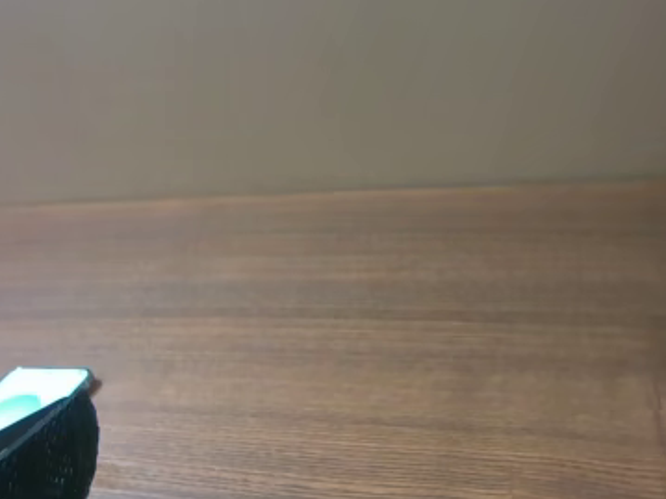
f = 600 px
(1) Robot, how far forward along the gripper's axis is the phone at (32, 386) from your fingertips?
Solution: about 0.245 meters
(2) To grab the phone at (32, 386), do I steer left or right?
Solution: left
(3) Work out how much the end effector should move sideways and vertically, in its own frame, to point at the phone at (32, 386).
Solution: 0.243 meters left, 0.208 meters down
